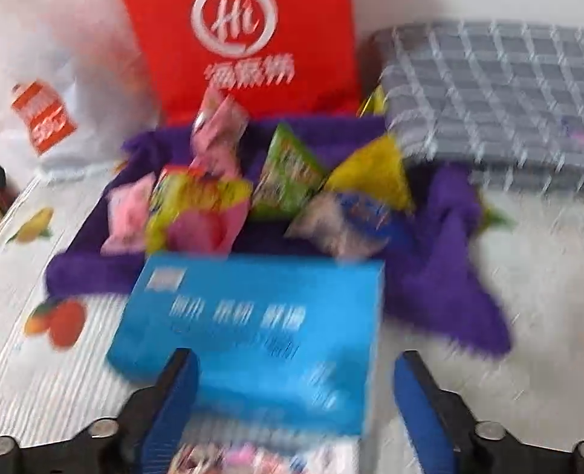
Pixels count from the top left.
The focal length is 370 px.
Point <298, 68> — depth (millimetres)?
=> 351 millimeters.
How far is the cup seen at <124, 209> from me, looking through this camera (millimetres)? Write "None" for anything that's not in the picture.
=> None
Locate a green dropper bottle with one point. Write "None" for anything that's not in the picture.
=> None
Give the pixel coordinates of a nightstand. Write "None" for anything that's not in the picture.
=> None
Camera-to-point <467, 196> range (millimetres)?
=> 259 millimeters.
